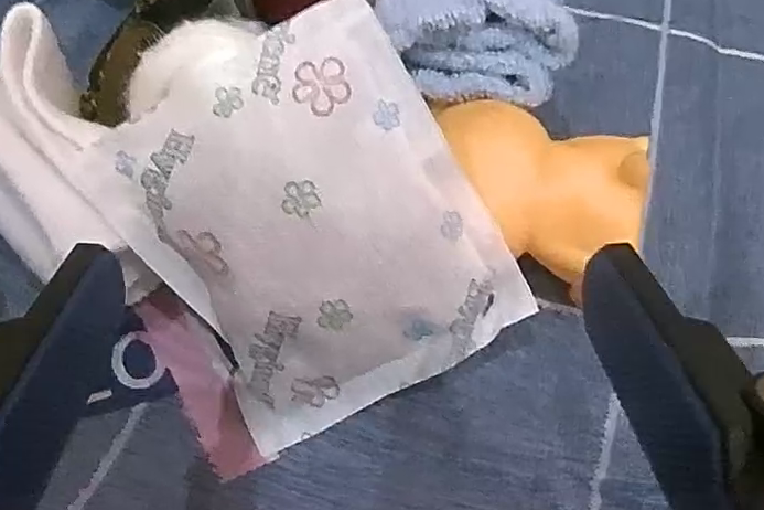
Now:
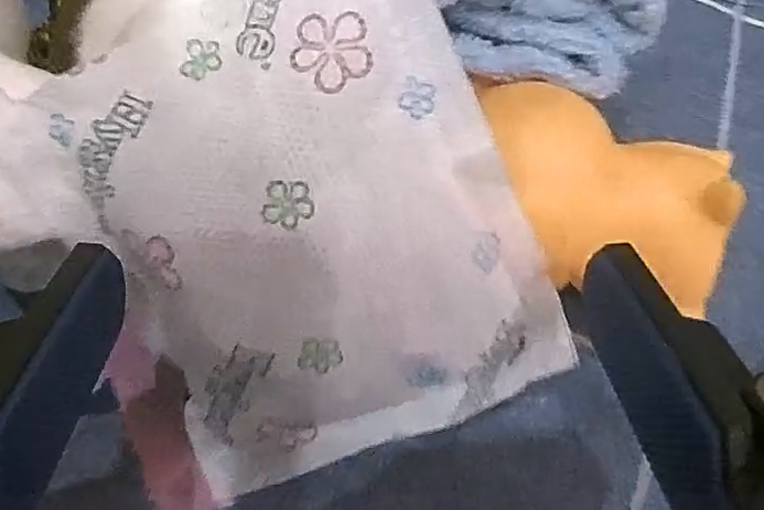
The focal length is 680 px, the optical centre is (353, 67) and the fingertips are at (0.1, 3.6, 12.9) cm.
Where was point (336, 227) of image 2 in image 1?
[338, 214]
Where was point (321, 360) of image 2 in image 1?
[336, 319]
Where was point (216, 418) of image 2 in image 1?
[259, 381]
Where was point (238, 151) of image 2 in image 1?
[261, 165]
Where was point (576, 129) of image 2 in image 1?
[517, 132]
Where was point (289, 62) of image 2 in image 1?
[291, 97]
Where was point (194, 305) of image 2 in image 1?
[237, 283]
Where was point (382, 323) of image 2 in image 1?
[380, 287]
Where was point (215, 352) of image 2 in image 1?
[255, 320]
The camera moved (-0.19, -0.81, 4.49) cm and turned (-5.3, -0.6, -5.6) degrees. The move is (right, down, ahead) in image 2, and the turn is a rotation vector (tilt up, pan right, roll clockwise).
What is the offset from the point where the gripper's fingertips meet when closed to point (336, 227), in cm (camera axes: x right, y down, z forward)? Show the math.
Same point in image 1: (338, 214)
Lens distortion: small
Without the rotation = (338, 214) rotated by (5.3, 0.6, 5.6) degrees = (334, 148)
Disparity in y = 148 - 227 = -79 px
Pixels from centre = 148 - 67 = 81 px
Depth = (focal length * move down - pixels from centre * move ahead) / disparity = (680 * (-0.81) - 81 * 4.49) / (-79) = (-550.8 - 363.69) / (-79) = -914.49 / (-79) = 11.6 cm
Right of the camera = (x - centre x) * depth / focal length = (336 - 353) * 11.6 / 680 = -0.3 cm
Down from the camera = (y - centre y) * depth / focal length = (227 - 67) * 11.6 / 680 = 2.7 cm
Offset = (right, down, depth) - fingertips = (-0.3, 2.7, 11.6) - (0.1, 3.6, 12.9) = (-0.4, -0.9, -1.3) cm
If I closed now, would that point be between the fingertips? maybe
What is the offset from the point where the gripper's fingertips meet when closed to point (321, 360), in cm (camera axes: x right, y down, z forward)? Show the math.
Same point in image 1: (336, 319)
Lens distortion: large, but it mostly cancels out here
Without the rotation = (336, 319) rotated by (5.3, 0.6, 5.6) degrees = (323, 247)
Disparity in y = 247 - 360 = -113 px
Pixels from centre = 247 - 67 = 180 px
Depth = (focal length * move down - pixels from centre * move ahead) / disparity = (680 * (-0.81) - 180 * 4.49) / (-113) = (-550.8 - 808.2) / (-113) = -1359 / (-113) = 12.0 cm
Right of the camera ~ -0.6 cm
Down from the camera ~ 5.5 cm
Offset = (right, down, depth) - fingertips = (-0.6, 5.5, 12.0) - (0.1, 3.6, 12.9) = (-0.7, 1.9, -0.9) cm
If I closed now, would that point be between the fingertips? maybe
